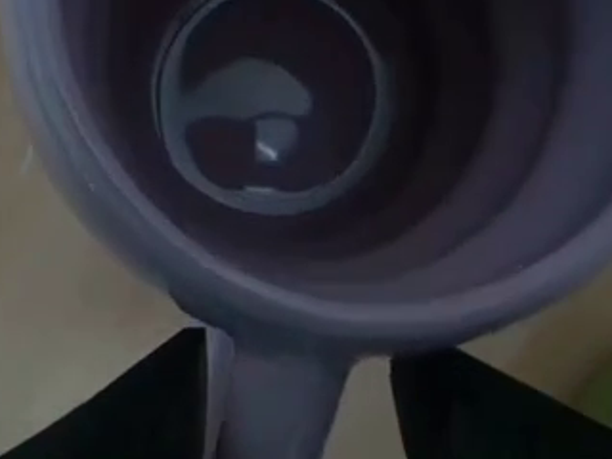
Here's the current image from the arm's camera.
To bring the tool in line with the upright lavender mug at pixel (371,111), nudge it right.
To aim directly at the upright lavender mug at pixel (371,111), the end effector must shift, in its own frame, up.
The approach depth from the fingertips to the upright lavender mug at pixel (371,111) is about 4.5 centimeters.
